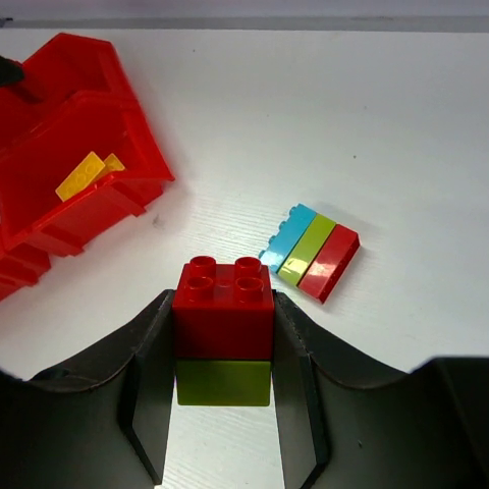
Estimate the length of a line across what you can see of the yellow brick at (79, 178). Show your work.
True size ≈ 6.2 cm
Edges: (60, 198), (99, 159)
Size in the image = sqrt((99 - 60)^2 + (198 - 159)^2) = 55 px
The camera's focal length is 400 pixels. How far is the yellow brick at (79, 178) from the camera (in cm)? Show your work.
Distance from the camera = focal length * true size / size in the image = 400 * 6.2 / 55 = 45.1 cm
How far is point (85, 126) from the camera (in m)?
0.450
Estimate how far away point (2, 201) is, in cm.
42.7
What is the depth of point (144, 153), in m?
0.417
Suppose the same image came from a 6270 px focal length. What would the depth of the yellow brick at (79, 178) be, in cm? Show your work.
Distance from the camera = focal length * true size / size in the image = 6270 * 6.2 / 55 = 706.8 cm
